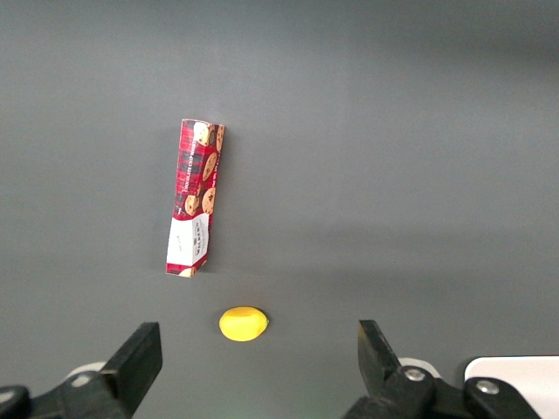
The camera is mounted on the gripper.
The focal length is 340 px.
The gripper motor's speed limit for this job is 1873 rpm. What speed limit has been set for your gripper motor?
The gripper motor's speed limit is 1873 rpm.

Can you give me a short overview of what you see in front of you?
A long red and white package with cookies pictured on it lies on a plain grey surface, with a yellow, lemon-like object near its lower end. Dark gripper fingers reach in from the bottom edge, and part of a pale, round-cornered object shows in the bottom right corner.

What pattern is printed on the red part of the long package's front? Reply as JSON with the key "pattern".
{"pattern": "plaid"}

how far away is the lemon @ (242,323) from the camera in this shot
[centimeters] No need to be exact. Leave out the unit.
56

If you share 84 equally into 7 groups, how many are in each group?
There are 12 in each group.

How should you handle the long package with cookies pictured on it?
Grip it gently across its narrow sides so you don't crush the package or anything inside.

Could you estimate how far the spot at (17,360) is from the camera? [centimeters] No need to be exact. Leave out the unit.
62

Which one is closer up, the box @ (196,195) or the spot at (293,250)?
box @ (196,195)

